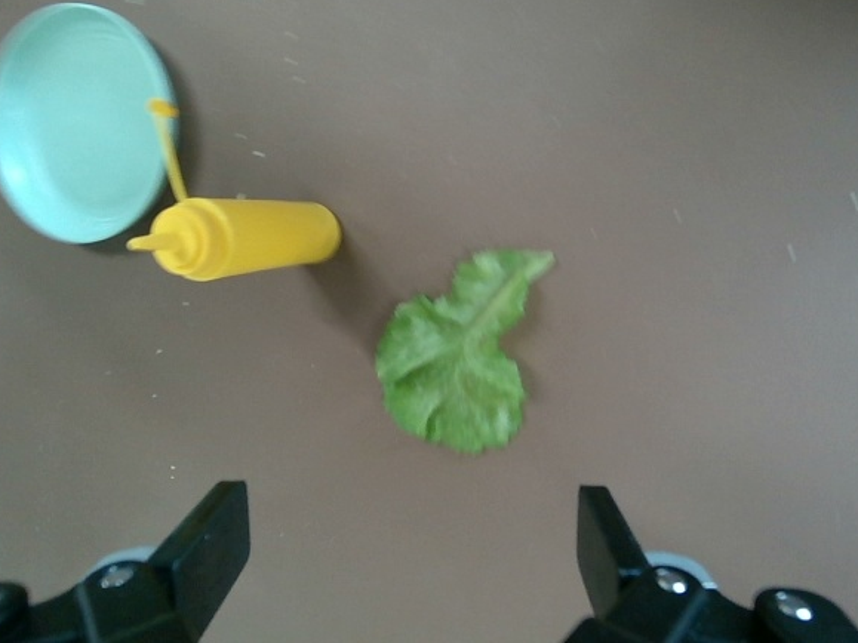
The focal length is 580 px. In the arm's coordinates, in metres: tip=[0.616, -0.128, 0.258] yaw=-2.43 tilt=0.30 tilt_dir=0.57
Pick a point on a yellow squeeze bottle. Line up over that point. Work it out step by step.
Yellow squeeze bottle: pixel (203, 239)
Spot straight below the gripper: (542, 346)
Offset right in the picture ≈ -0.165 m
Offset up in the picture ≈ 0.077 m
Picture right, in the arm's axes = (cos(yaw), sin(yaw)) = (cos(-2.43), sin(-2.43)) = (-0.757, -0.653)
Picture up, in the arm's axes = (-sin(yaw), cos(yaw)) = (0.653, -0.757)
Move = offset right × picture right + offset up × picture up = -0.165 × (-0.757, -0.653) + 0.077 × (0.653, -0.757) = (0.175, 0.049) m
Goal = tip + move = (0.616, -0.128) + (0.175, 0.049) = (0.791, -0.079) m
Distance to move = √(0.175² + 0.049²) = 0.182 m
Lined up already (within 0.02 m)? 0.182 ≥ 0.02, so no
